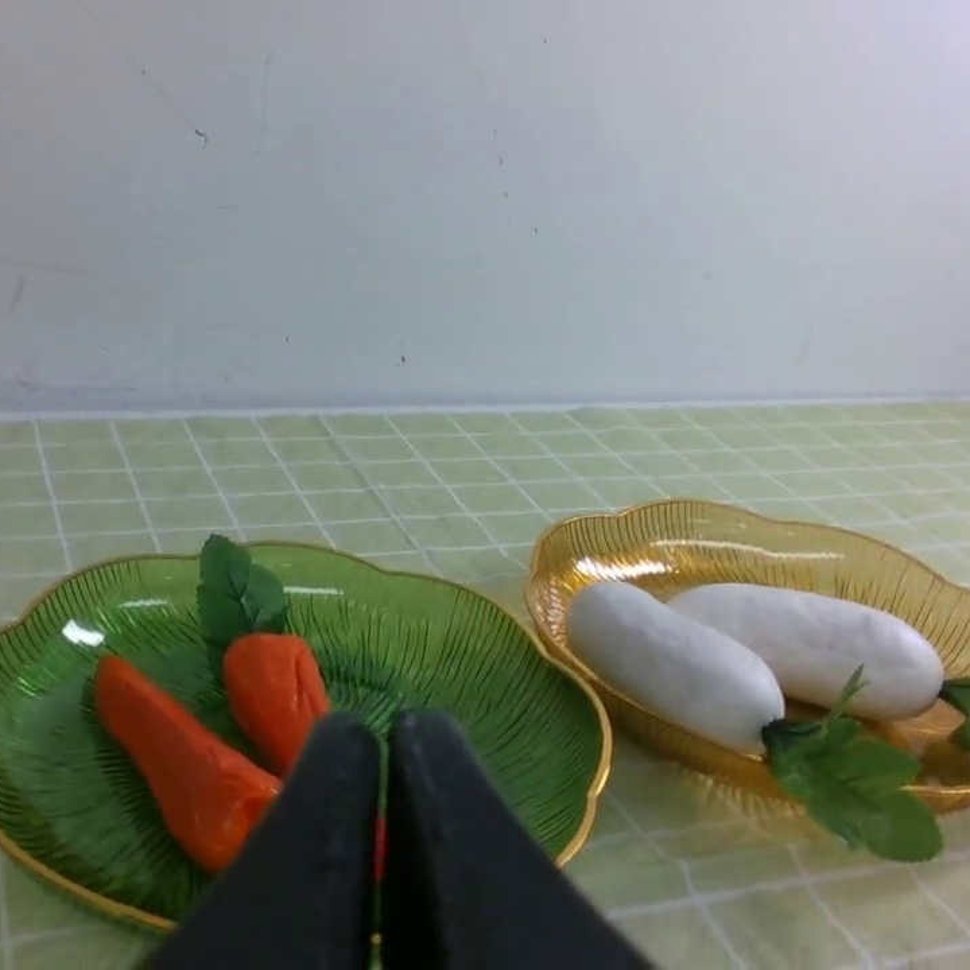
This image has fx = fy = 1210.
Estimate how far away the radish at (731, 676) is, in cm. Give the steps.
Physical size ≈ 15.6 cm
Endpoints: (592, 585), (914, 796)
Size in pixels = sqrt((914 - 592)^2 + (796 - 585)^2) = 385 px
Depth = focal length * physical size / size in pixels = 1210 * 15.6 / 385 = 49.0 cm
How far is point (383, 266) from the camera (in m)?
0.831
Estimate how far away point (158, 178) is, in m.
0.757
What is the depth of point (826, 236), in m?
0.929
